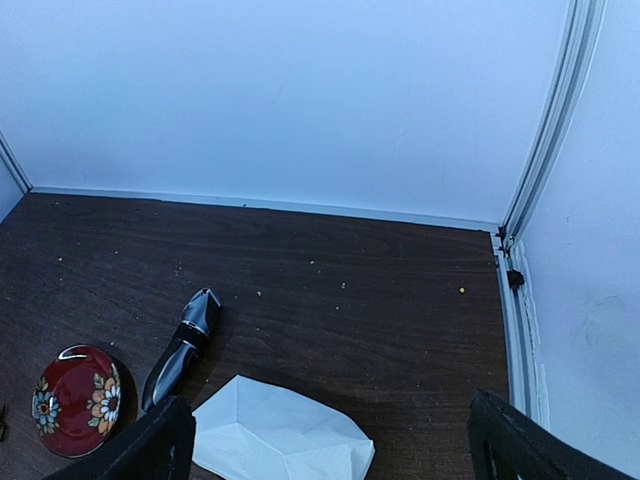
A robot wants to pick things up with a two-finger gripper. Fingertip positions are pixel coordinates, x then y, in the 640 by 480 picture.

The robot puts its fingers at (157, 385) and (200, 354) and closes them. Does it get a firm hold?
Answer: No

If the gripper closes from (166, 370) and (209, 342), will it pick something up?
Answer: No

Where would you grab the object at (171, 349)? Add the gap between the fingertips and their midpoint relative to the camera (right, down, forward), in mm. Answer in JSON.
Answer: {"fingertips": [[173, 328], [226, 344]], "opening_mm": 79, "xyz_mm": [-156, 122, 388]}

